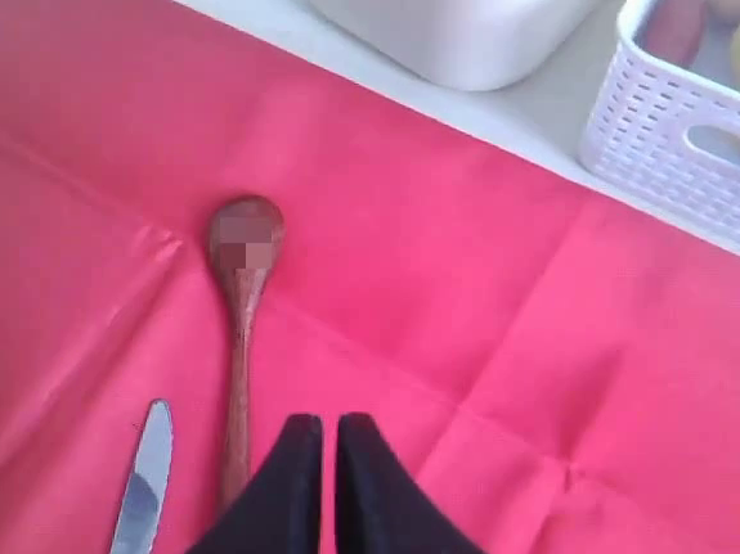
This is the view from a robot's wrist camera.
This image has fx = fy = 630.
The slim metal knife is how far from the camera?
Estimated at 26.8 cm.

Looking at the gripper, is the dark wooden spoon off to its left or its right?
Hmm, left.

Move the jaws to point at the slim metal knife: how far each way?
The offset is 7.9 cm left and 11.4 cm down.

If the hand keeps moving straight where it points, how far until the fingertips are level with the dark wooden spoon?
It's 19.8 cm.

